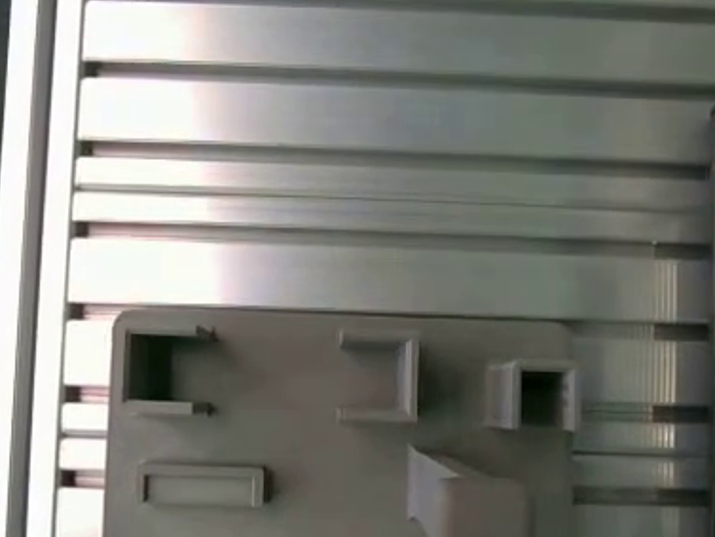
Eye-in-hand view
**Question:** Quick one: depth of pixel <160, 355>? Answer in a sentence.
**Answer:** The camera is 34.7 cm from pixel <160, 355>.

**Question:** Report the depth value at the grey moulded plastic holder plate at <306, 458>. Answer in a sentence.
**Answer:** It's about 34.2 cm away.

**Question:** i need the depth for pixel <154, 255>
Answer in a sentence.
**Answer:** It's 36.2 cm away.

